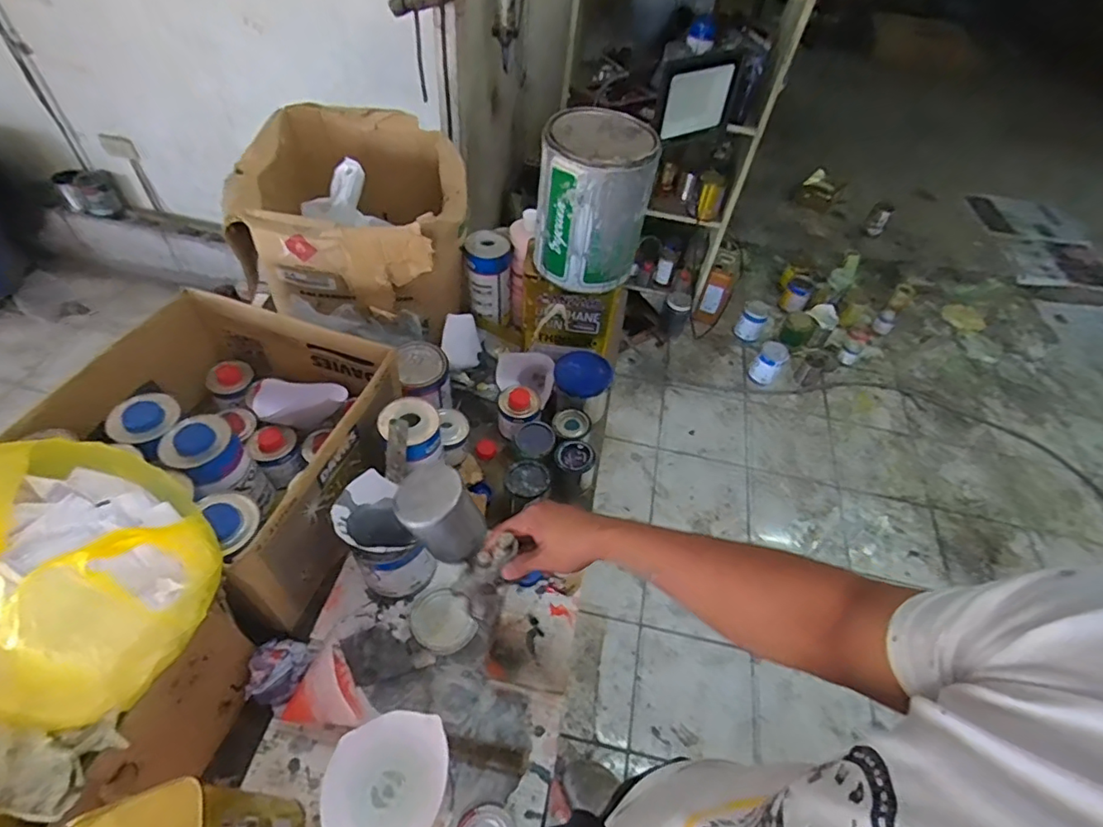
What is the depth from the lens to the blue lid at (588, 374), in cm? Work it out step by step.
Edges: (554, 373), (614, 373)
Real size across the view ~ 10.7 cm
Apparent size = 614 - 554 = 60 px
Focal length ~ 560 px
Distance from the camera = focal length * real size / apparent size = 560 * 10.7 / 60 = 99.9 cm
